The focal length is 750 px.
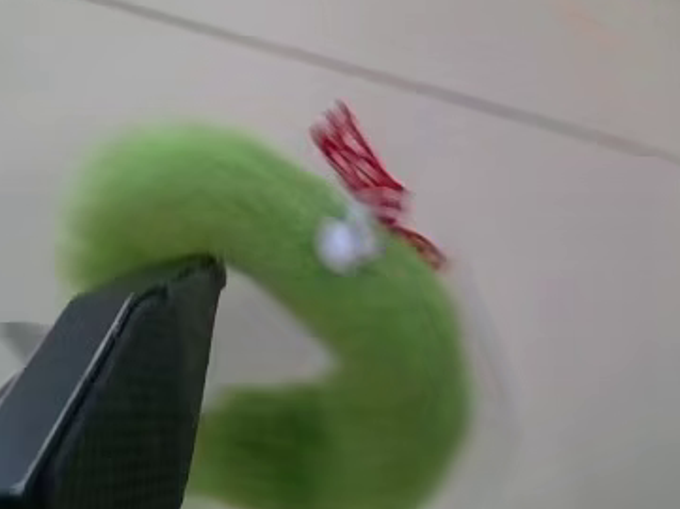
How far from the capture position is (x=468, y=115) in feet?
0.797

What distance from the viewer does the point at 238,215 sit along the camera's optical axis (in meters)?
0.098

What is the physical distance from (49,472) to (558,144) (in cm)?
21.1

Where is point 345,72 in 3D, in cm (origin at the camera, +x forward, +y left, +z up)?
(24.7, -0.2, 6.0)

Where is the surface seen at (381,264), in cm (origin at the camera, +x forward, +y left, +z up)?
(9.9, -0.6, -0.1)

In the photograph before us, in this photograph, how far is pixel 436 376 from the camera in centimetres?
10.6

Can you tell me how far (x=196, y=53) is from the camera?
241 millimetres

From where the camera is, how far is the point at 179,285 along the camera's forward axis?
8.8 centimetres

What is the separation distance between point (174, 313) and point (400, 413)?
39 millimetres

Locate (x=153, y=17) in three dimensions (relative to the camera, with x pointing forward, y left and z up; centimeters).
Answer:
(25.1, 6.1, 7.8)

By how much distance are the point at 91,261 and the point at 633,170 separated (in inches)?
7.54

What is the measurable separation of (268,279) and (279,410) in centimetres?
2.2

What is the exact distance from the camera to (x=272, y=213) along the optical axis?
98mm

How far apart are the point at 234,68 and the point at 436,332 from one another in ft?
0.516

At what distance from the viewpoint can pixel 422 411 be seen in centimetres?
10.8

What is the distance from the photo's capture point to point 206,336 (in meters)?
0.096

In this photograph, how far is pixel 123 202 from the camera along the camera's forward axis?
9.8 centimetres

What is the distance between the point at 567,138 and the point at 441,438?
0.161 metres
